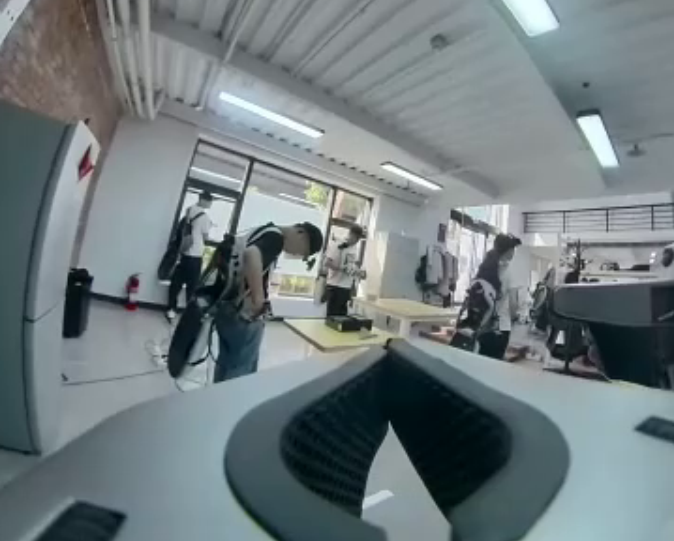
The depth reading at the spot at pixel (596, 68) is 1.21 m.
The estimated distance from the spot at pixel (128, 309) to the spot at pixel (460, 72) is 4.52 m.
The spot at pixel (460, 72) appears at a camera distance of 1.79 m.
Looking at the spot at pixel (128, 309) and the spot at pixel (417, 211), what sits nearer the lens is the spot at pixel (128, 309).
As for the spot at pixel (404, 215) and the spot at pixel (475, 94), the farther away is the spot at pixel (404, 215).
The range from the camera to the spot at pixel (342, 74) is 2.21 m.
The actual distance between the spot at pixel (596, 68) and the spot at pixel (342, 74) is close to 2.18 m.
